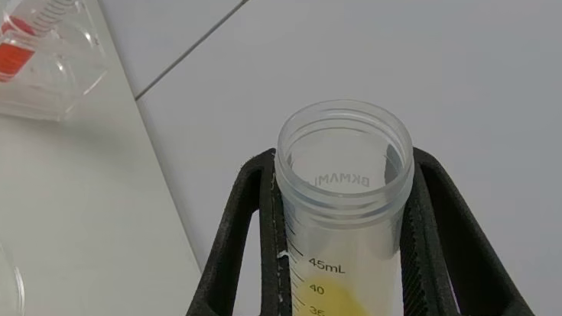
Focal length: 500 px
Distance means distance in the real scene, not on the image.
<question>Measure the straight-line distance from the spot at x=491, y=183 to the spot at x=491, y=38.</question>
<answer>I get 9.8 cm.</answer>
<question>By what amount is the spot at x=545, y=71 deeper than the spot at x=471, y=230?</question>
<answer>21.9 cm, approximately.</answer>
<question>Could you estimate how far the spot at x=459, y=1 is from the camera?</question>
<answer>34.8 cm.</answer>
